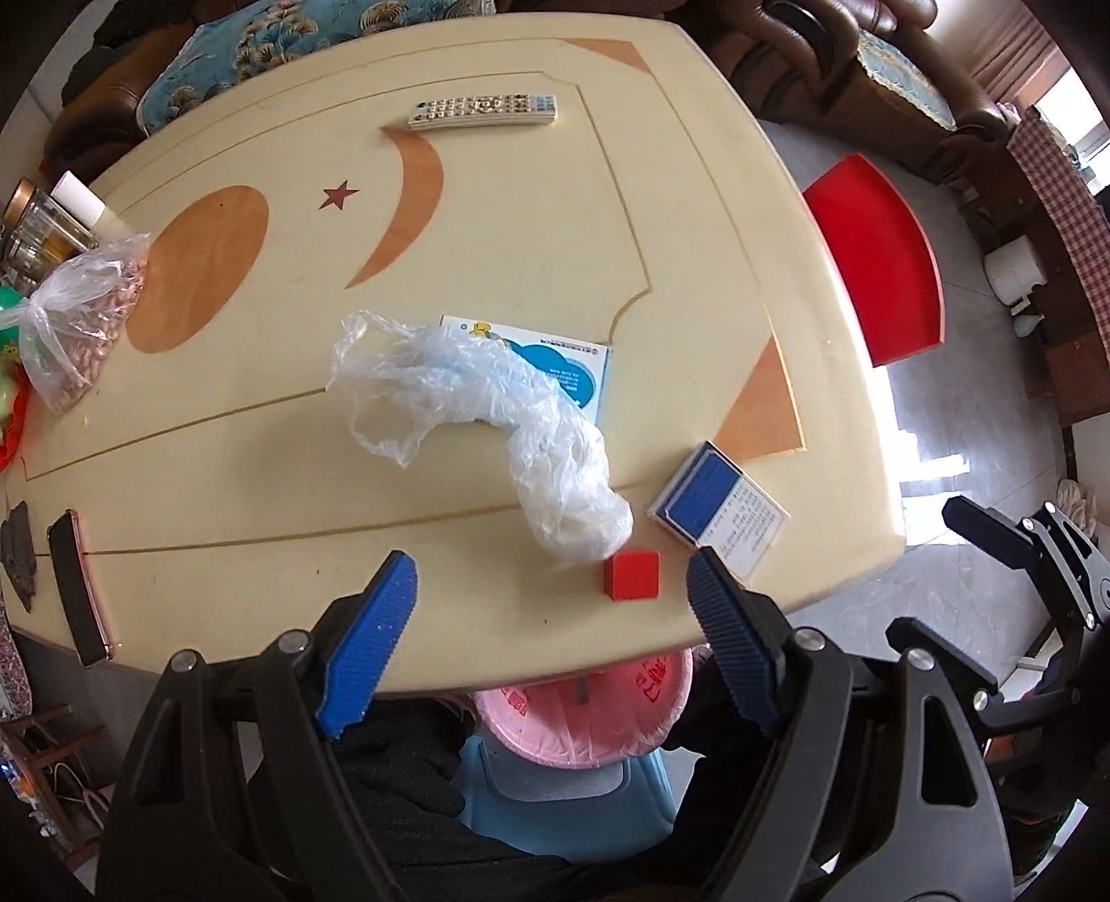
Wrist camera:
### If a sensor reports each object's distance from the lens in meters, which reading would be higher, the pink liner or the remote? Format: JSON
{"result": "the pink liner"}

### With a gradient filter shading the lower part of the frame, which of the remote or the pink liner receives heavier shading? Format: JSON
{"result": "the pink liner"}

